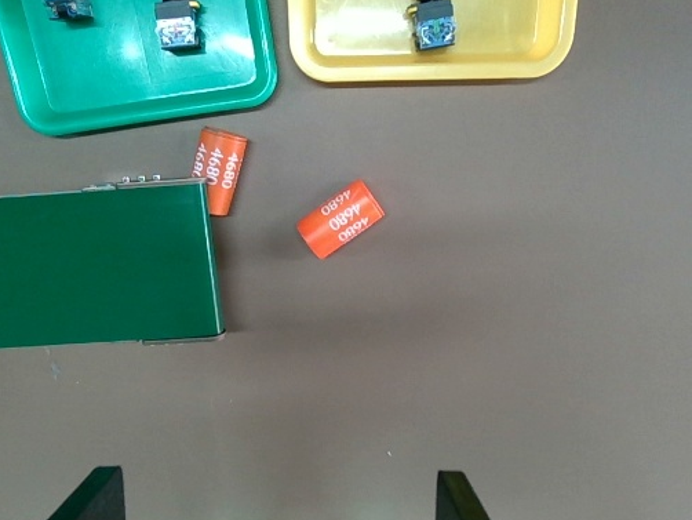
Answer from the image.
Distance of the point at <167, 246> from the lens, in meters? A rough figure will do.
0.50 meters

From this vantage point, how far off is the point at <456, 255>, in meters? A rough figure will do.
0.59 meters

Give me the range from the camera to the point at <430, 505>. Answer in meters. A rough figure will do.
0.67 meters

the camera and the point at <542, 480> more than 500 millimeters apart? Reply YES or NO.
YES

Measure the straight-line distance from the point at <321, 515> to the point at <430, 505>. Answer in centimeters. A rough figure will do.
14 centimeters

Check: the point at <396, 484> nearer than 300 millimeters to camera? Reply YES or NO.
NO

